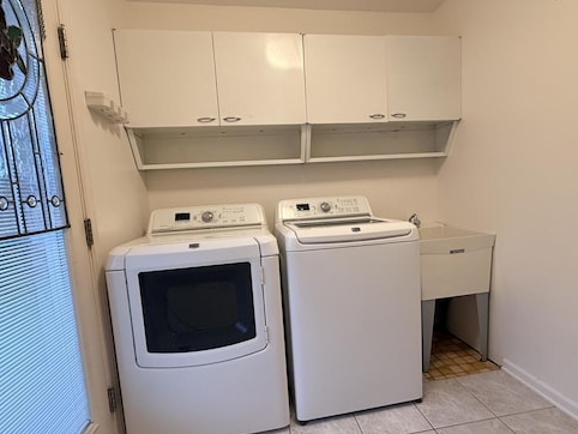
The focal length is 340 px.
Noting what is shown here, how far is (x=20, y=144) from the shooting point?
1132 mm

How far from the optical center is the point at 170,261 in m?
1.47

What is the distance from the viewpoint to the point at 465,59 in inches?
84.8

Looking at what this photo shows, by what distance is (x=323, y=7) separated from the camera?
93.0 inches

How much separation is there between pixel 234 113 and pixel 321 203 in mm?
778

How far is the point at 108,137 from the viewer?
172 centimetres

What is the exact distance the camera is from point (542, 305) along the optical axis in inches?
66.3

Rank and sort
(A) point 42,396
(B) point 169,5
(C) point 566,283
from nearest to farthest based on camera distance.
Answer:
(A) point 42,396
(C) point 566,283
(B) point 169,5

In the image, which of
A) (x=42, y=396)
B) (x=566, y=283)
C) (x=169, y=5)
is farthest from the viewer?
(x=169, y=5)

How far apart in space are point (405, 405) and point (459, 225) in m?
1.26

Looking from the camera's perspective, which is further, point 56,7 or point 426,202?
point 426,202

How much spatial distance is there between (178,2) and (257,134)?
96 cm

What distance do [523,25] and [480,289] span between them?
1464 mm

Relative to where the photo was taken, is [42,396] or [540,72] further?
[540,72]

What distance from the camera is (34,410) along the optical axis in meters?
1.12

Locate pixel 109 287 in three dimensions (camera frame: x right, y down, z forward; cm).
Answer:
(-75, 30, 145)

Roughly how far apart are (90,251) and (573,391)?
2.31 metres

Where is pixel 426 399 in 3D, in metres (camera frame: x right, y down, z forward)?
(0.75, 1.00, 1.76)

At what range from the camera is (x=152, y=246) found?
60.3 inches

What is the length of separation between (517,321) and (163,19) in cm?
287

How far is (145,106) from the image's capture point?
1.99 m

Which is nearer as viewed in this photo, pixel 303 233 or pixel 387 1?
pixel 303 233

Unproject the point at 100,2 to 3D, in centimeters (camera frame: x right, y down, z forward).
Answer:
(-95, -108, 179)
